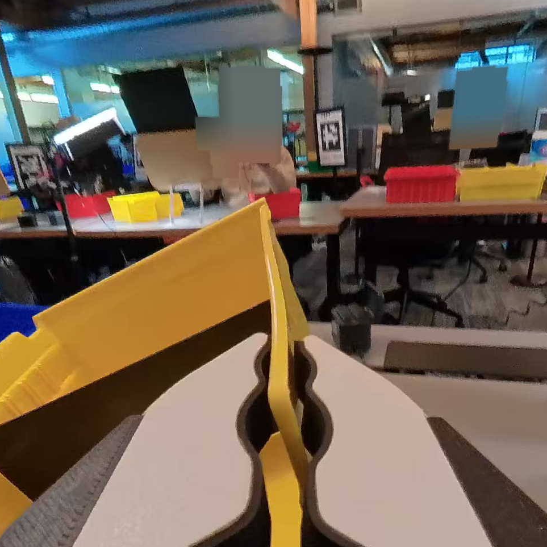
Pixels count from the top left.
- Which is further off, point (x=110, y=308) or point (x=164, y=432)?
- Point (x=110, y=308)
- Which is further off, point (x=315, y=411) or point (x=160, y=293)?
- Point (x=160, y=293)
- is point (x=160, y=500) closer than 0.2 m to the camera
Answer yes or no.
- Yes
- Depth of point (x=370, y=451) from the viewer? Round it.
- 0.08 m
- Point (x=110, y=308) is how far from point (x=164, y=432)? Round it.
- 0.29 m
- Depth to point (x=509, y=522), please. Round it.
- 0.06 m
